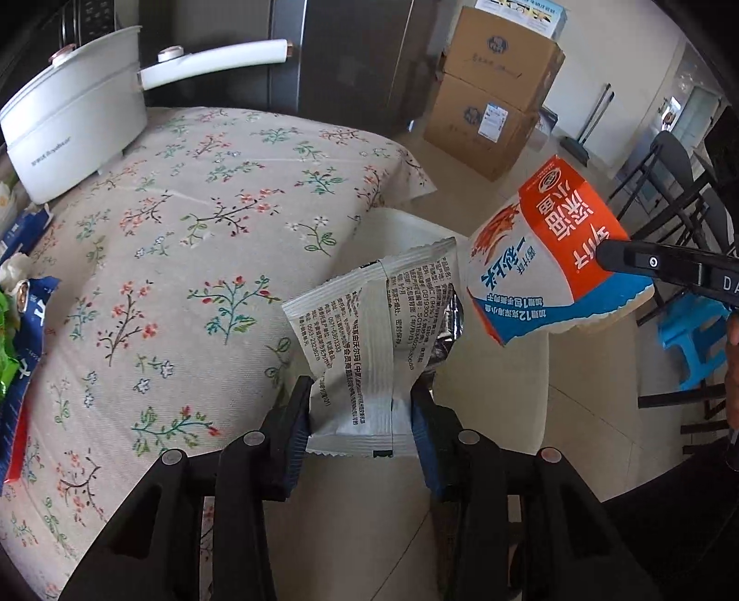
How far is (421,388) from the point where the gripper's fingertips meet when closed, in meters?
0.040

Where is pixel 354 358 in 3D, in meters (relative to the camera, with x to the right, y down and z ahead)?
(-0.003, 0.016, 0.097)

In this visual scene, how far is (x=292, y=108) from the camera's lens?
0.385 meters

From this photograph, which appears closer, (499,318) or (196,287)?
(196,287)

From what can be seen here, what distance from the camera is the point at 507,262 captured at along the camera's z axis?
0.569 feet

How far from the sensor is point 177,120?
0.268 m

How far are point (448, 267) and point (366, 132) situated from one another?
10.30 inches

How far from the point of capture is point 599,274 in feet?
0.405

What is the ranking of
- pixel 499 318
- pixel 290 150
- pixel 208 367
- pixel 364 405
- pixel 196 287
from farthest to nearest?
pixel 290 150 → pixel 499 318 → pixel 196 287 → pixel 208 367 → pixel 364 405

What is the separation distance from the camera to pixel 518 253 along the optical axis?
16.5 cm

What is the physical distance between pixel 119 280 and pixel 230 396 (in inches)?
4.84

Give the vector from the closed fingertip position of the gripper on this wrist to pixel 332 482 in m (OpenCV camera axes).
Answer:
(-0.042, 0.211, 0.225)

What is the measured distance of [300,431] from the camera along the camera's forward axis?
8.6cm

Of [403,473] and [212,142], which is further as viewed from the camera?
[403,473]

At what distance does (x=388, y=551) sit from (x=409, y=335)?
1.398 ft

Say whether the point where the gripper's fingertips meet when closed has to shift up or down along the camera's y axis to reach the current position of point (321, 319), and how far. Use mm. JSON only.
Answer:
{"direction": "up", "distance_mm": 32}

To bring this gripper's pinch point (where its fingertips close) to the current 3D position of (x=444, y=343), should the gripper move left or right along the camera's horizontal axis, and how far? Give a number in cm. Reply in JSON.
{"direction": "right", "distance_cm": 3.1}

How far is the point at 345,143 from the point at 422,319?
240 millimetres

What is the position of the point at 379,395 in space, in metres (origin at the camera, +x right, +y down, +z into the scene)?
(0.006, 0.029, 0.096)

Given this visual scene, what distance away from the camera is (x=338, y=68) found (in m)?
0.386

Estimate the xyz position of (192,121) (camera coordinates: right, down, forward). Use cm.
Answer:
(-22.8, -25.6, 26.6)

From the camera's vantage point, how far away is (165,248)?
16.2 cm

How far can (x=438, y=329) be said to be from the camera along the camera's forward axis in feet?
0.321

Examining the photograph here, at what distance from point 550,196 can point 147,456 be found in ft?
0.915

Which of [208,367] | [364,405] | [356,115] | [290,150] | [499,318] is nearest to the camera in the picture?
[364,405]

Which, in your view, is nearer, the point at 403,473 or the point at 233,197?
the point at 233,197

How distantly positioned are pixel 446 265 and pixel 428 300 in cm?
1.5
